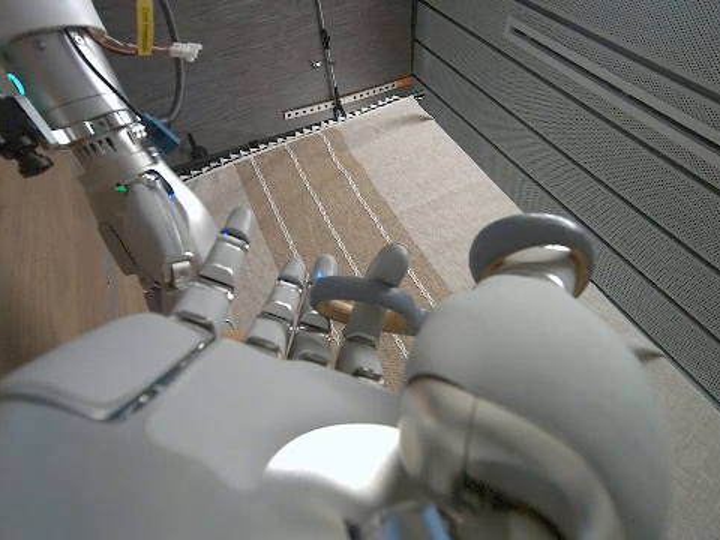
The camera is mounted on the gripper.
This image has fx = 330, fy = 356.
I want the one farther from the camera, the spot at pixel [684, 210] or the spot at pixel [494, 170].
the spot at pixel [494, 170]
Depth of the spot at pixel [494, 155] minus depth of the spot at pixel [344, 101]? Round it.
about -0.3 m
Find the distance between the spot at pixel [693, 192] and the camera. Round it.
about 1.1 m
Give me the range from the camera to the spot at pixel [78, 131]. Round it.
about 0.2 m
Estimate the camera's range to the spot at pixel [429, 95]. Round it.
about 2.2 m
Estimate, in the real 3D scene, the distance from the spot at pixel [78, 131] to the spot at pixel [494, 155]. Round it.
about 1.9 m
